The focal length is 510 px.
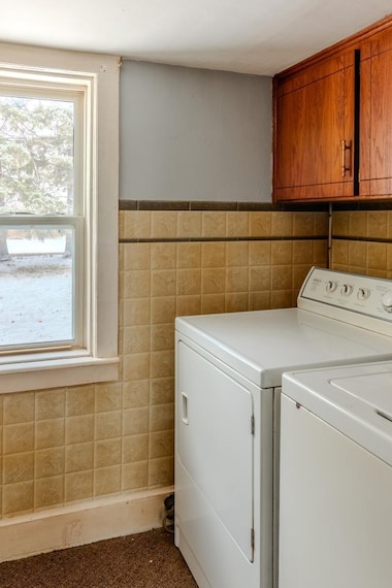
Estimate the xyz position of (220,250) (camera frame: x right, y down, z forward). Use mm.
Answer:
(117, -215, 2443)

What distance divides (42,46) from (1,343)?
1.26 metres

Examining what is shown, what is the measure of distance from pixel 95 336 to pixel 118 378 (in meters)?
0.22

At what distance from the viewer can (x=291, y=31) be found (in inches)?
72.0

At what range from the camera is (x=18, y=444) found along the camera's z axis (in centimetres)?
223

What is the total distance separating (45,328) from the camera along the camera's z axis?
7.54 feet

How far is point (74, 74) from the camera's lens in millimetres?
2132

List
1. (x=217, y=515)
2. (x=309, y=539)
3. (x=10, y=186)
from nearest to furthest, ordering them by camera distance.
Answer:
(x=309, y=539)
(x=217, y=515)
(x=10, y=186)

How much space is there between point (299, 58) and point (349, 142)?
50cm

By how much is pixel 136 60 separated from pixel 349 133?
989 millimetres

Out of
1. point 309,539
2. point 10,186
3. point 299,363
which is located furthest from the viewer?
point 10,186

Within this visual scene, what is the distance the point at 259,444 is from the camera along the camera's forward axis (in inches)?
59.3

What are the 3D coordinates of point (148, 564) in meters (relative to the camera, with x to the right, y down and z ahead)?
(-0.20, 1.12, 2.22)

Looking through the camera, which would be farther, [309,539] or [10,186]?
[10,186]

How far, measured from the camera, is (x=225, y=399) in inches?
67.6

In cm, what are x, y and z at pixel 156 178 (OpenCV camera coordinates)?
(-18, -53, 229)

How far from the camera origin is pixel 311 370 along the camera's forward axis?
148cm

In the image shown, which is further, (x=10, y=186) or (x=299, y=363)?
(x=10, y=186)

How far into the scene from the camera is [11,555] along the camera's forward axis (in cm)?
225

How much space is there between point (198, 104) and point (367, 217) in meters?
0.95

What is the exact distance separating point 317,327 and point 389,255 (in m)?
0.52

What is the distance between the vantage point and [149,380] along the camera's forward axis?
241 centimetres
